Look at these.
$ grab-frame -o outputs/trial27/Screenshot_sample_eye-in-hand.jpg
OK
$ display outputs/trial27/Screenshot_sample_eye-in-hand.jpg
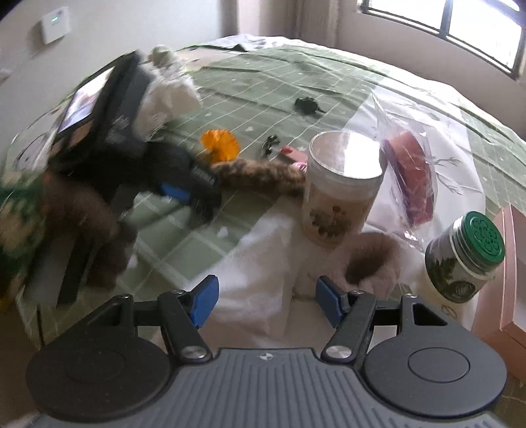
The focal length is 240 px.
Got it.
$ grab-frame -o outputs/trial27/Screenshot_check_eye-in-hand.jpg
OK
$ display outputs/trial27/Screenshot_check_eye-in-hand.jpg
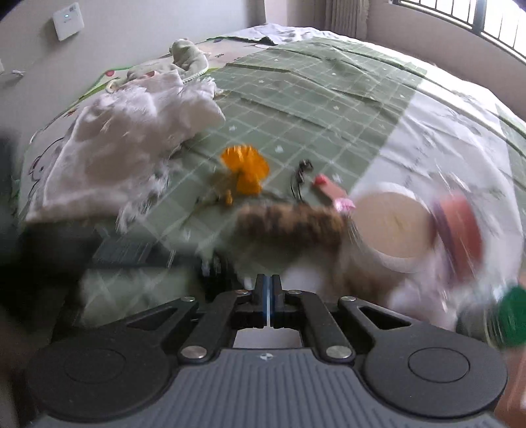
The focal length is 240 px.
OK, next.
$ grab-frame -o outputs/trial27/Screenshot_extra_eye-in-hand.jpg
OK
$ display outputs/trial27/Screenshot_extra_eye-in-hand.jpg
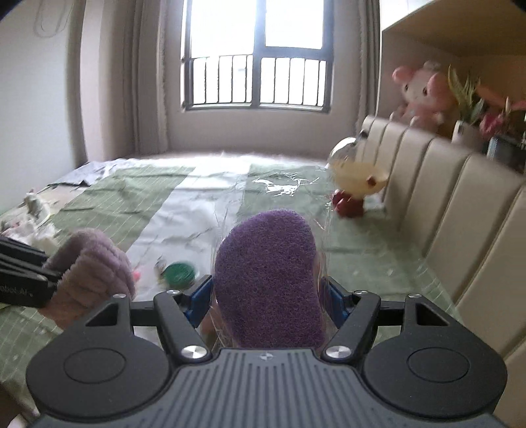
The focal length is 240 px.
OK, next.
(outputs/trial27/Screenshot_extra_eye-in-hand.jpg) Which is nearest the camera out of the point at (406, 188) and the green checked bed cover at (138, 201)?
the point at (406, 188)
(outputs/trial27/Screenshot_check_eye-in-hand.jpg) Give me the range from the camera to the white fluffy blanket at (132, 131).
roughly 29.3 cm
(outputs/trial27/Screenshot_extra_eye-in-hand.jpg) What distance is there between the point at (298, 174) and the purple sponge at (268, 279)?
roughly 112.1 cm
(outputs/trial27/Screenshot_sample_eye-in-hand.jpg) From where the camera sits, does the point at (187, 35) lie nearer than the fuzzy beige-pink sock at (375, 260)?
no
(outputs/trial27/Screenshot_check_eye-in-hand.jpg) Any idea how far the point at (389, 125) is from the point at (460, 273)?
roughly 36.2 cm
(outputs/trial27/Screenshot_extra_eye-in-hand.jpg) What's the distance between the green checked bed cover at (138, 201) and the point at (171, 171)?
roughly 37.5 cm
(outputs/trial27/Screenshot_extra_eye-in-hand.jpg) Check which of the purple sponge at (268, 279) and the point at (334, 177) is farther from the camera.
the point at (334, 177)
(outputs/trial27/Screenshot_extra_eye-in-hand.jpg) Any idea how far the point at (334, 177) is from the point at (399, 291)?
roughly 45.8 cm
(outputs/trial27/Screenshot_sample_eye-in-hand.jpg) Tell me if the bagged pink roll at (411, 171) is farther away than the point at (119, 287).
no
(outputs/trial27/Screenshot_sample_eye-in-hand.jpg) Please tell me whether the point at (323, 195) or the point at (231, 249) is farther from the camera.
the point at (231, 249)
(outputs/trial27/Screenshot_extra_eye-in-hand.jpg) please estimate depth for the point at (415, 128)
roughly 71.5 cm
